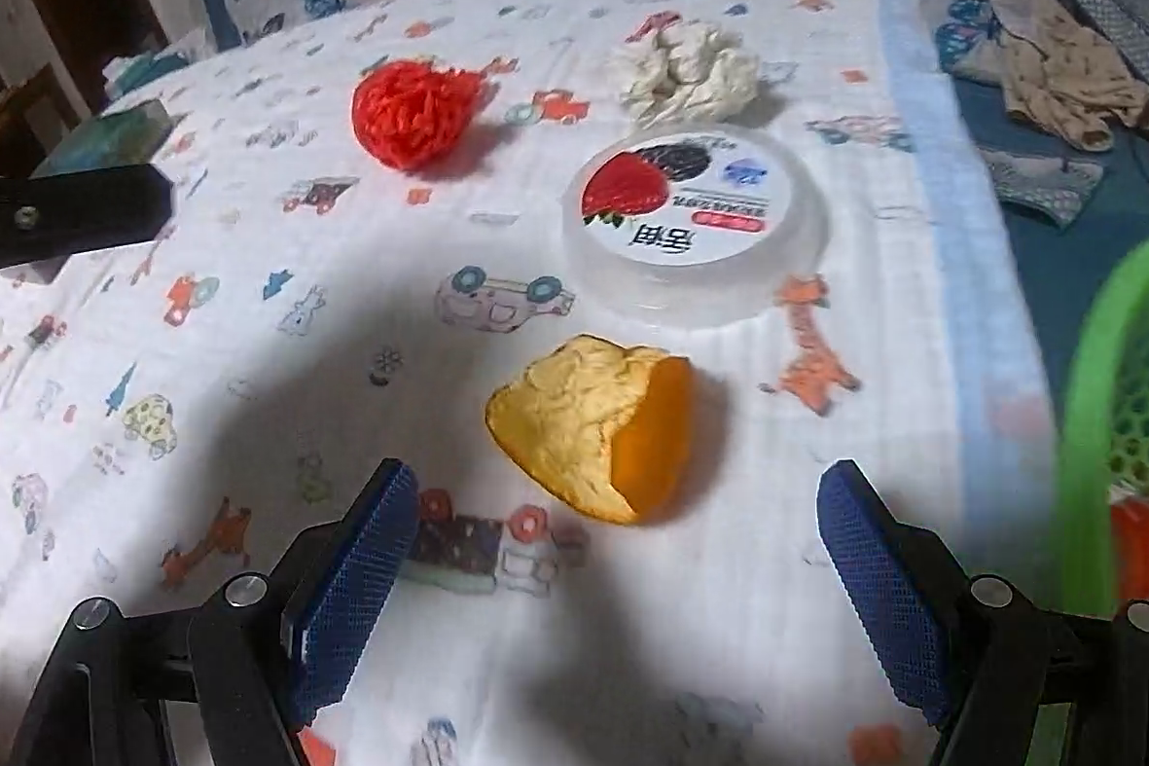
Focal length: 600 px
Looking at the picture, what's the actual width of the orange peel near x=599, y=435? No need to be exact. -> 5 cm or so.
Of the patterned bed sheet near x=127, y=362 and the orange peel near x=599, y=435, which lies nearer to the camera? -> It looks like the orange peel is nearer.
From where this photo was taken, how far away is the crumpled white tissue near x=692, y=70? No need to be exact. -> Depth: 23 cm.
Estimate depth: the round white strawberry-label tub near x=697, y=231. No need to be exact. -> 19 cm.
